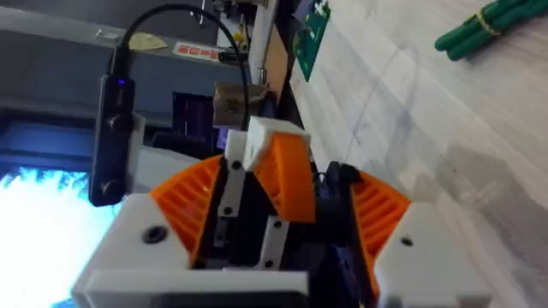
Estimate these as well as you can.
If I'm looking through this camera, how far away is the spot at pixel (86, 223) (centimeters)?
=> 268.8
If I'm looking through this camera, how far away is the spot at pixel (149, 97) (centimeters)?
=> 287.1
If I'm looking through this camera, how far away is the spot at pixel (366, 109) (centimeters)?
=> 43.0
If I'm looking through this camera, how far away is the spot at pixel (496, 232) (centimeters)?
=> 22.1
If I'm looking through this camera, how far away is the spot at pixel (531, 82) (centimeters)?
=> 21.0
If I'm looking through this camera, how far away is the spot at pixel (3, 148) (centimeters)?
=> 273.4
